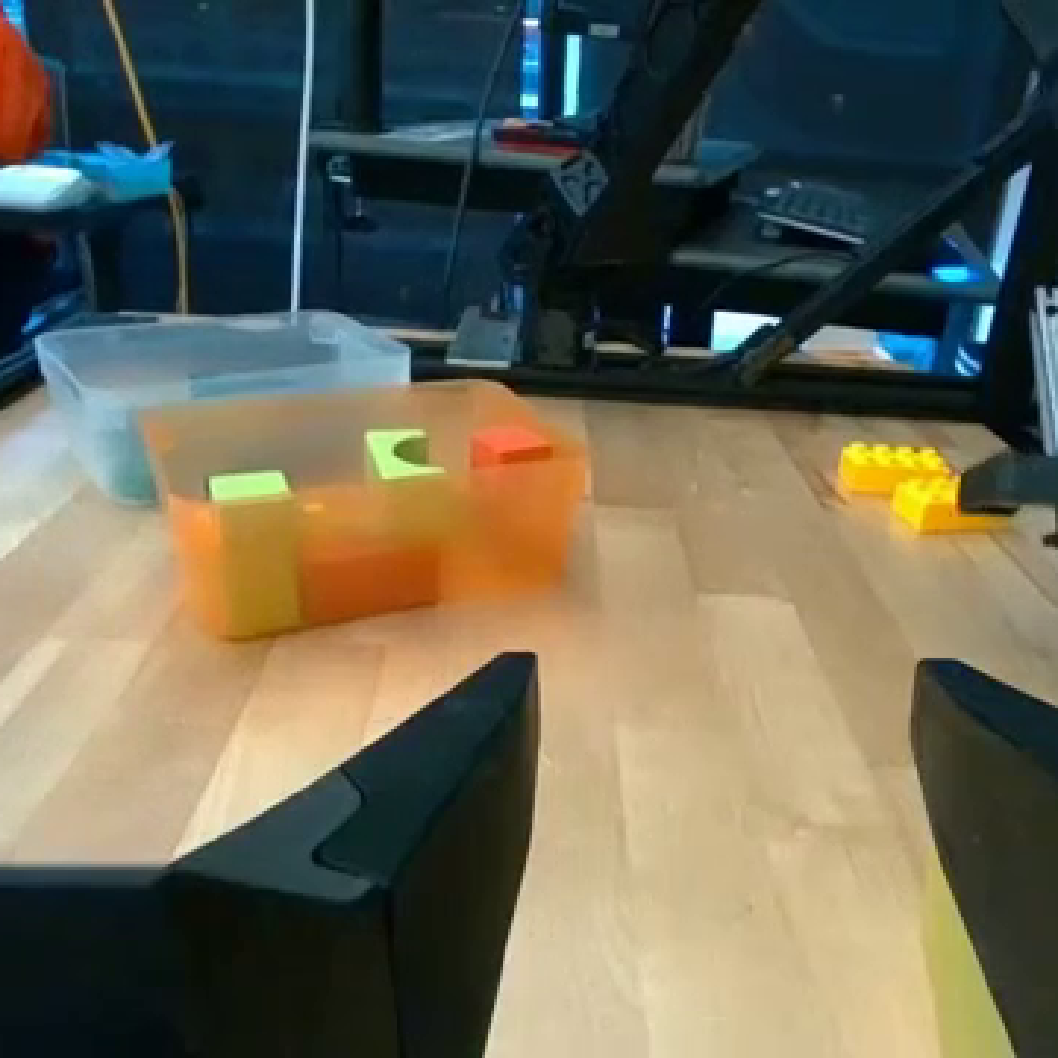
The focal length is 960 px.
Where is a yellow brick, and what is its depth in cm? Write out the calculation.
Location: (874, 465)
Opposite edges: (839, 467), (947, 467)
Size in the image = 947 - 839 = 108 px
Actual size ≈ 6.9 cm
Distance from the camera = focal length × actual size / size in the image = 960 × 6.9 / 108 = 61.3 cm
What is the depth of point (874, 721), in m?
0.386
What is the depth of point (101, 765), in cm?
32.6
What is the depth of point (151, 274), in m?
2.468
